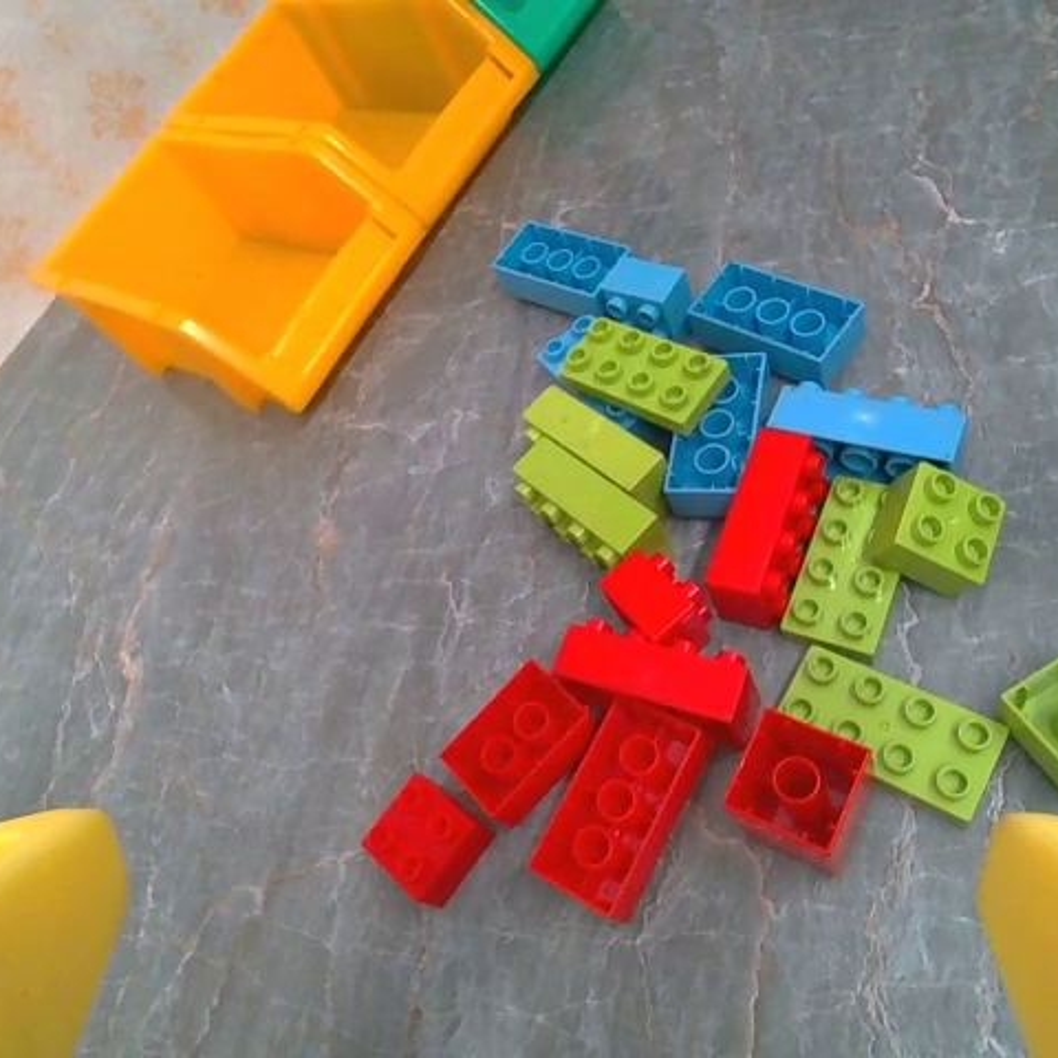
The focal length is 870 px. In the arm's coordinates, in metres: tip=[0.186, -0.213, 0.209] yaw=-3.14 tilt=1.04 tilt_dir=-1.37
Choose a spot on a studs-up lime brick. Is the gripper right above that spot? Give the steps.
Studs-up lime brick: at (933, 748)
Where the gripper would land: (774, 985)
Gap right in the image ≈ 0.057 m
Gap up in the image ≈ 0.062 m
Image right, in the arm's axes = (cos(yaw), sin(yaw)) = (cos(-3.14), sin(-3.14)) = (-1.000, -0.002)
Image up, in the arm's axes = (-sin(yaw), cos(yaw)) = (0.002, -1.000)
Move = gap right × image right + gap up × image up = 0.057 × (-1.000, -0.002) + 0.062 × (0.002, -1.000) = (-0.057, -0.062) m
Goal = tip + move = (0.186, -0.213) + (-0.057, -0.062) = (0.129, -0.275) m
Length of the move = √((-0.057)² + (-0.062)²) = 0.084 m
Lined up (within 0.02 m)? 0.084 ≥ 0.02, so no
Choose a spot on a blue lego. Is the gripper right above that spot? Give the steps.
Blue lego: at (810, 329)
Where the gripper would land: (774, 985)
Gap right in the image ≈ 0.048 m
Gap up in the image ≈ 0.233 m
Image right, in the arm's axes = (cos(yaw), sin(yaw)) = (cos(-3.14), sin(-3.14)) = (-1.000, -0.002)
Image up, in the arm's axes = (-sin(yaw), cos(yaw)) = (0.002, -1.000)
Move = gap right × image right + gap up × image up = 0.048 × (-1.000, -0.002) + 0.233 × (0.002, -1.000) = (-0.048, -0.233) m
Goal = tip + move = (0.186, -0.213) + (-0.048, -0.233) = (0.138, -0.446) m
Length of the move = √((-0.048)² + (-0.233)²) = 0.238 m
Lined up (within 0.02 m)? 0.238 ≥ 0.02, so no
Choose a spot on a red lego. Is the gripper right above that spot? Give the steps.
Red lego: at (640, 772)
Where the gripper would land: (774, 985)
Gap right in the image ≈ -0.031 m
Gap up in the image ≈ 0.059 m
Image right, in the arm's axes = (cos(yaw), sin(yaw)) = (cos(-3.14), sin(-3.14)) = (-1.000, -0.002)
Image up, in the arm's axes = (-sin(yaw), cos(yaw)) = (0.002, -1.000)
Move = gap right × image right + gap up × image up = -0.031 × (-1.000, -0.002) + 0.059 × (0.002, -1.000) = (0.031, -0.059) m
Goal = tip + move = (0.186, -0.213) + (0.031, -0.059) = (0.217, -0.272) m
Length of the move = √(0.031² + (-0.059)²) = 0.067 m
Lined up (within 0.02 m)? 0.067 ≥ 0.02, so no
